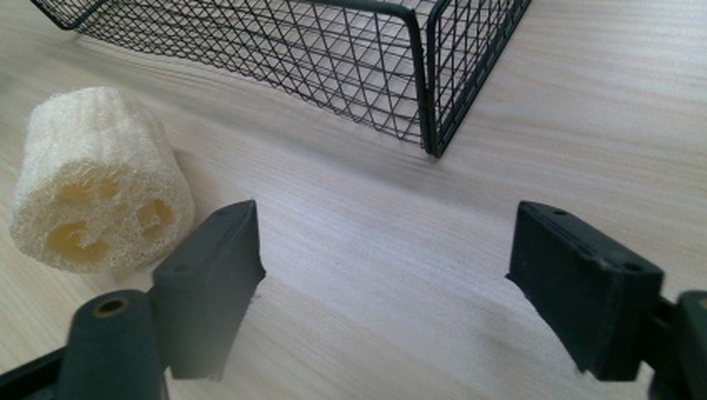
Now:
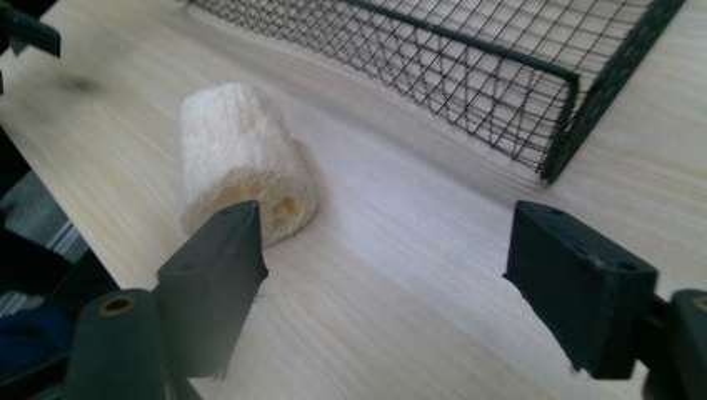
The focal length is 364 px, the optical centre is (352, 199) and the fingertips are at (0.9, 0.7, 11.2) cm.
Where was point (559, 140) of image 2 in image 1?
[424, 97]
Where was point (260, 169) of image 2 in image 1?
[108, 162]
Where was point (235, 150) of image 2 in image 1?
[78, 144]
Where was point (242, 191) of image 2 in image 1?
[86, 190]
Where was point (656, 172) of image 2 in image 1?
[533, 134]
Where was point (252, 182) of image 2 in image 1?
[99, 179]
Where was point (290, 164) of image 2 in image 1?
[154, 161]
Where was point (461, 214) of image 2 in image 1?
[352, 200]
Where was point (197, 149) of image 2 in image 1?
[38, 152]
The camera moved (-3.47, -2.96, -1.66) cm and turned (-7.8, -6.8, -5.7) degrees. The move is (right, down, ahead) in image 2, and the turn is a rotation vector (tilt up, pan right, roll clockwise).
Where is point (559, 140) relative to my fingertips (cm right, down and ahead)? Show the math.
Match in image 1: (424, 97)
Lens distortion: small
Without the rotation = (424, 97) rotated by (7.8, 6.8, 5.7) degrees = (488, 47)
Disparity in y = 47 - 140 = -93 px
Pixels from centre = 47 - 199 = -152 px
Depth = (focal length * move down - pixels from centre * move ahead) / disparity = (364 * (-2.96) - (-152) * (-1.66)) / (-93) = (-1077.44 - 252.32) / (-93) = -1329.76 / (-93) = 14.3 cm
Right of the camera = (x - centre x) * depth / focal length = (559 - 352) * 14.3 / 364 = 8.1 cm
Down from the camera = (y - centre y) * depth / focal length = (140 - 199) * 14.3 / 364 = -2.3 cm
From the fingertips = (right, down, depth) - fingertips = (8.1, -2.3, 14.3) - (0.9, 0.7, 11.2) = (7.2, -3.0, 3.1) cm
Between the fingers? no
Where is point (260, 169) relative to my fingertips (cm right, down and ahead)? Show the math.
Match in image 1: (108, 162)
Lens distortion: small
Without the rotation = (108, 162) rotated by (7.8, 6.8, 5.7) degrees = (168, 94)
Disparity in x = 168 - 260 = -92 px
Pixels from centre = 168 - 352 = -184 px
Depth = (focal length * move right - pixels from centre * move ahead) / disparity = (364 * (-3.47) - (-184) * (-1.66)) / (-92) = (-1263.08 - 305.44) / (-92) = -1568.52 / (-92) = 17.0 cm
Right of the camera = (x - centre x) * depth / focal length = (260 - 352) * 17.0 / 364 = -4.3 cm
Down from the camera = (y - centre y) * depth / focal length = (169 - 199) * 17.0 / 364 = -1.4 cm
From the fingertips = (right, down, depth) - fingertips = (-4.3, -1.4, 17.0) - (0.9, 0.7, 11.2) = (-5.2, -2.1, 5.8) cm
Between the fingers? no
